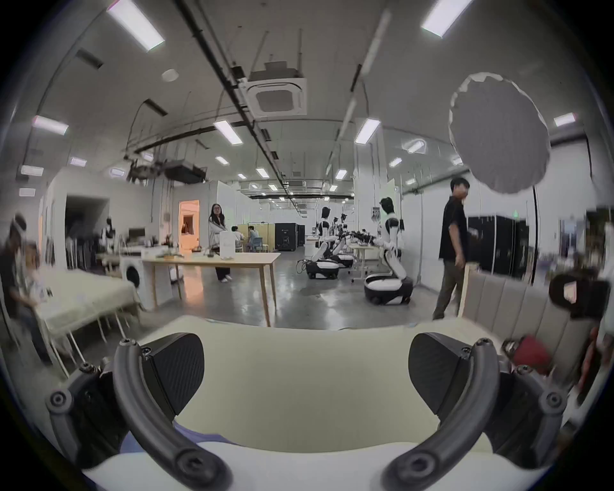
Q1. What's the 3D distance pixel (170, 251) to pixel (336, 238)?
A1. 3.01 metres

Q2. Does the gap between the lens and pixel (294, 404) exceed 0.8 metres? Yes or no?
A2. No

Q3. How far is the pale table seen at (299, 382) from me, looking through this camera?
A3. 0.58 metres

